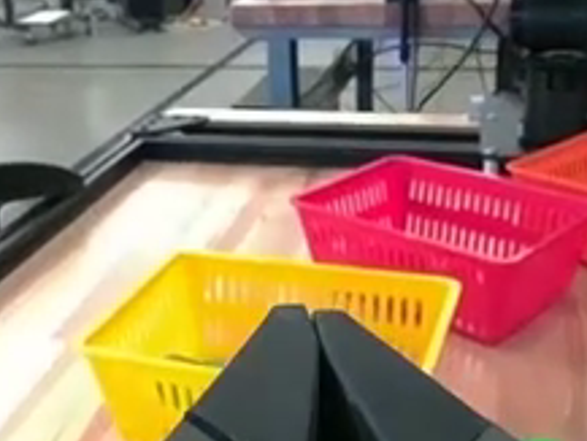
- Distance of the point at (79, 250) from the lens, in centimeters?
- 61.5 centimeters
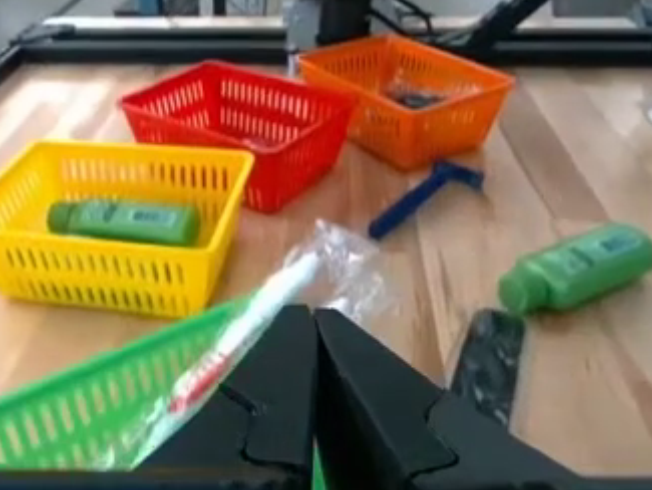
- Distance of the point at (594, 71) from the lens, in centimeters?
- 71.4 centimeters
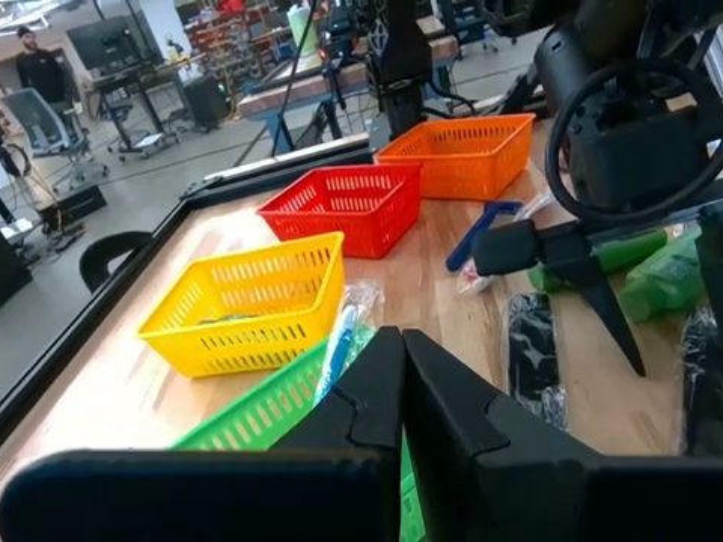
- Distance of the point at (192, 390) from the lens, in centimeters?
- 38.0 centimeters
